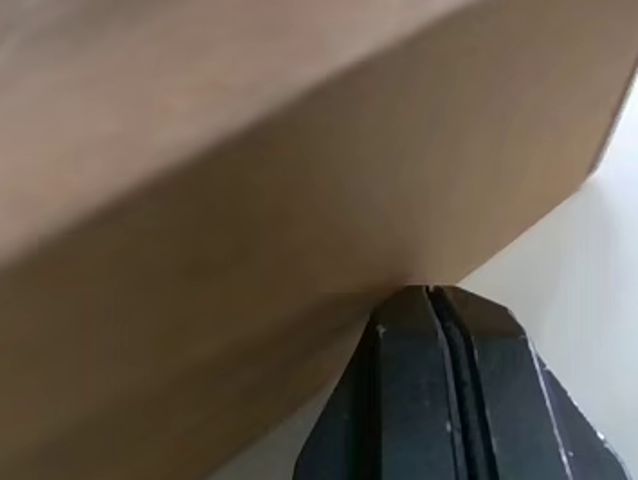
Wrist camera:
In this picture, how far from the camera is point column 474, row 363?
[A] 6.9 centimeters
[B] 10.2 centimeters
A
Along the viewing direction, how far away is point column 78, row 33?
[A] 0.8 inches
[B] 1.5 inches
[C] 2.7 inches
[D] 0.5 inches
C
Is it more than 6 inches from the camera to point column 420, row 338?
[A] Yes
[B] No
B
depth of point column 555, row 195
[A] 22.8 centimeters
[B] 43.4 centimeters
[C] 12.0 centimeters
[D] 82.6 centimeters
C
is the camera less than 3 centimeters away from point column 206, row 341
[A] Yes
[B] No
B
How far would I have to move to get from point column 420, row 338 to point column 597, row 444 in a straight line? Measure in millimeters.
20 millimeters
